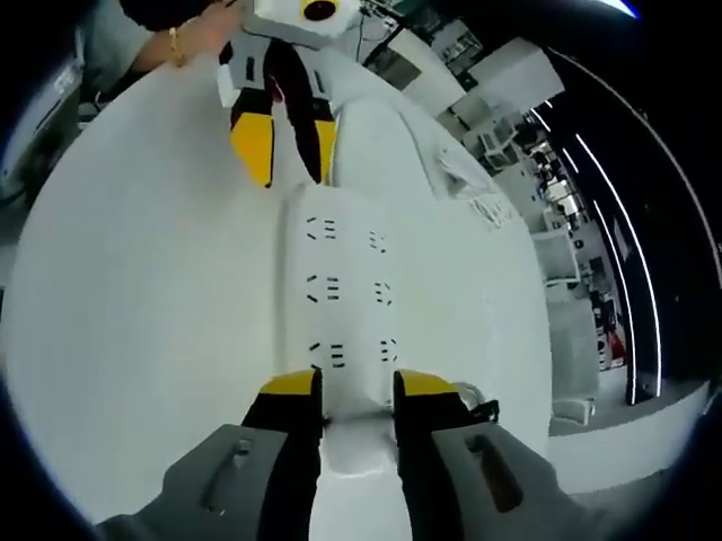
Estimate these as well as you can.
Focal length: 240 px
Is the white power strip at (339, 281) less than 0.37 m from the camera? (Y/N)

Y

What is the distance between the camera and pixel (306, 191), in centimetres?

I'd say 18.6 cm.

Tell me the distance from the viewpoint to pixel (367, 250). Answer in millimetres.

Roughly 193 mm from the viewpoint.

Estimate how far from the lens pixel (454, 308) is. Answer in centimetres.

That's 29.5 cm.

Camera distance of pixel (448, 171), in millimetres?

About 387 mm from the camera.

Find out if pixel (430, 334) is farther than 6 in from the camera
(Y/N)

Y

